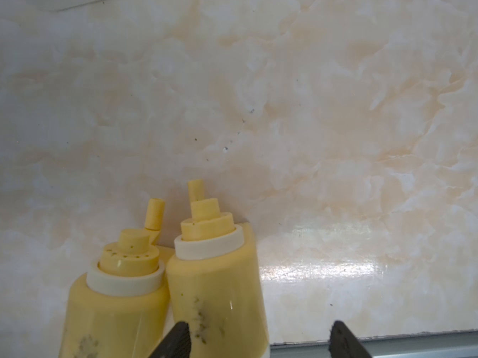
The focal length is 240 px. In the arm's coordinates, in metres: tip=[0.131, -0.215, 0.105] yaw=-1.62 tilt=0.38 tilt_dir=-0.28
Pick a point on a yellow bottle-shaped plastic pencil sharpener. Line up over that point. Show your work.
Yellow bottle-shaped plastic pencil sharpener: pixel (213, 269)
Where the gripper would land: (257, 306)
Offset right in the image ≈ -0.019 m
Offset up in the image ≈ 0.021 m
Image right, in the arm's axes = (cos(yaw), sin(yaw)) = (cos(-1.62), sin(-1.62)) = (-0.049, -0.999)
Image up, in the arm's axes = (-sin(yaw), cos(yaw)) = (0.999, -0.049)
Move = offset right × image right + offset up × image up = -0.019 × (-0.049, -0.999) + 0.021 × (0.999, -0.049) = (0.022, 0.018) m
Target = tip + move = (0.131, -0.215) + (0.022, 0.018) = (0.153, -0.197) m
Distance to move = √(0.022² + 0.018²) = 0.028 m
Lined up before moving (within 0.02 m)? 0.028 ≥ 0.02, so no
